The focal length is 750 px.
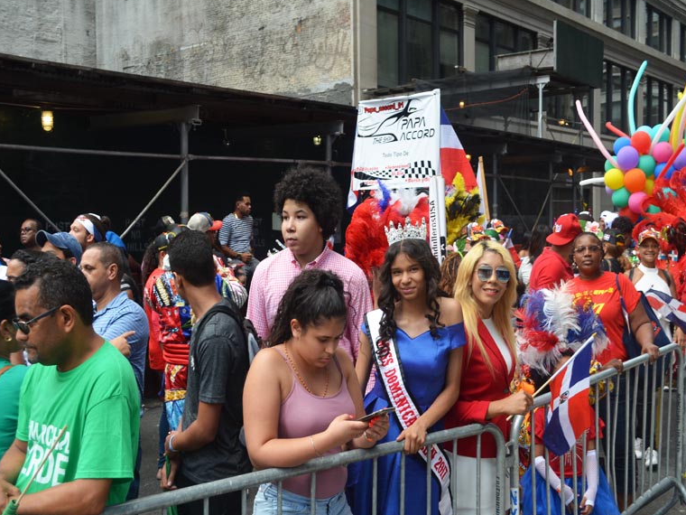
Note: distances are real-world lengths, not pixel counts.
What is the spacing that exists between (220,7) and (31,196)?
11.4 meters

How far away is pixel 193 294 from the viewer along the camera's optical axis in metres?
3.60

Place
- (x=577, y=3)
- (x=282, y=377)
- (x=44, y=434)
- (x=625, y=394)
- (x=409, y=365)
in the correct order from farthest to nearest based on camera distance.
1. (x=577, y=3)
2. (x=625, y=394)
3. (x=409, y=365)
4. (x=282, y=377)
5. (x=44, y=434)

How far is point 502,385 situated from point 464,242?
2.75 m

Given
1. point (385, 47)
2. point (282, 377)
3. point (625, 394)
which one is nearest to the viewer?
point (282, 377)

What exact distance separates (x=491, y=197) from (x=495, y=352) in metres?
16.7

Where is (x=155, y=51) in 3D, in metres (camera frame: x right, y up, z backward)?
(-6.12, 6.70, -24.43)

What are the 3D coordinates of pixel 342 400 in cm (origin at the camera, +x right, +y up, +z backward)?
(0, -59, -307)

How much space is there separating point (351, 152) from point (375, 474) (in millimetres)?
13778

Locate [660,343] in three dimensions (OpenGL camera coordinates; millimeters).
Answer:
(2744, -746, -6465)

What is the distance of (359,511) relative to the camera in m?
3.39

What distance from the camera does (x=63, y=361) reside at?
2474mm

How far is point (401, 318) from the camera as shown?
367 cm

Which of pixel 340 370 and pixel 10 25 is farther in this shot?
pixel 10 25

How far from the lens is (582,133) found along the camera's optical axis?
28.1 metres

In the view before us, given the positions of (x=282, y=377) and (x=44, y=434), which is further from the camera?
(x=282, y=377)

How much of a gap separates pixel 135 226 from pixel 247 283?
4.25 meters

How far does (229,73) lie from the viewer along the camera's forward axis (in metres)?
22.5

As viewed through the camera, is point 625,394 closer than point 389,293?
No

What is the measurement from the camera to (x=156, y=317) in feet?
16.6

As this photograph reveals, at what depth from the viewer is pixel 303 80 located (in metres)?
20.8

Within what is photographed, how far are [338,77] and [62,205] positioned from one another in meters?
8.93

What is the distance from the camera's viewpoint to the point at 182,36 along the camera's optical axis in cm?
2349
